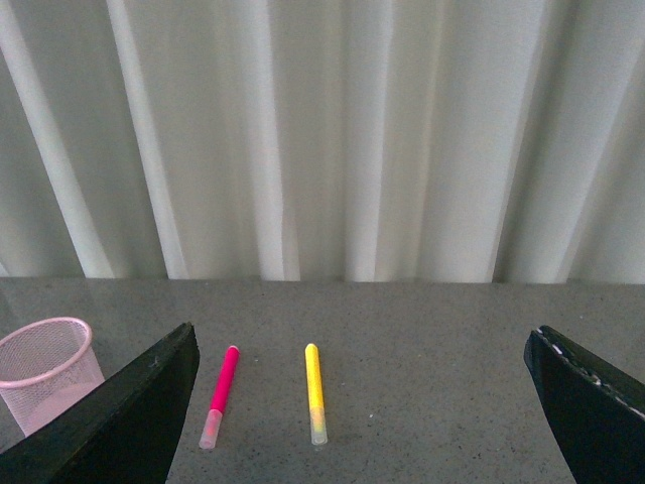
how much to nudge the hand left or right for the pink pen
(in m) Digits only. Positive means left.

0.120

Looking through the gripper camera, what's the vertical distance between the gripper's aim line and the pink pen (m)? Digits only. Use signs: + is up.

-0.287

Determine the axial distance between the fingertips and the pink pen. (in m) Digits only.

0.208

